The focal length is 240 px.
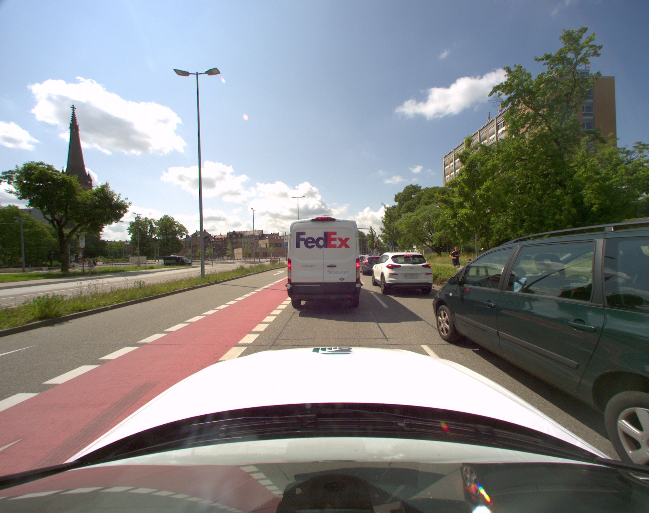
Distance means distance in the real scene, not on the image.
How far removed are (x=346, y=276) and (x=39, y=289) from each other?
65.0 ft

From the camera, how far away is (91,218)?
2724cm

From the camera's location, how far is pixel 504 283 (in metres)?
2.82

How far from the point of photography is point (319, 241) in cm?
642

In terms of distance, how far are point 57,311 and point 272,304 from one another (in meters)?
5.12

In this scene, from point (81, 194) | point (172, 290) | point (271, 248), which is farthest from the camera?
point (271, 248)

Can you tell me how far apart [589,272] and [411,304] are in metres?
5.64

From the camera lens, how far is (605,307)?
182 cm

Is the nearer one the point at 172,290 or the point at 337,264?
the point at 337,264

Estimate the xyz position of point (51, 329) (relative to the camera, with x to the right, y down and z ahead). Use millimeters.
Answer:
(-6052, 1607, 5287)

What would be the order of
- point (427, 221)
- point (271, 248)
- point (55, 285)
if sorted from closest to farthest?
point (55, 285) → point (427, 221) → point (271, 248)

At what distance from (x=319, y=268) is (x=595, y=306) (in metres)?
5.05

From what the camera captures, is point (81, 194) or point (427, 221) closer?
point (81, 194)

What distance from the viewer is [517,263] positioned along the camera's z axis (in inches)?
120

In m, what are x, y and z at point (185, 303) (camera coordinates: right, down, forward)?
(-4.69, 1.56, 7.91)

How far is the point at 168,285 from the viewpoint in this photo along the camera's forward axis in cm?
1125

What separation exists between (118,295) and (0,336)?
3719 millimetres

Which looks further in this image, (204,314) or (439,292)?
(204,314)

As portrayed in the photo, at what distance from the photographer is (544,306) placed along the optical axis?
2239 millimetres

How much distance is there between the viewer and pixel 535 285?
9.08 ft

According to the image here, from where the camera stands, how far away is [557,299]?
7.14ft

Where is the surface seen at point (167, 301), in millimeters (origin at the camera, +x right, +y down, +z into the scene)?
(-5550, 1570, 8345)

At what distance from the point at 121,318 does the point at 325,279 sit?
5206 millimetres
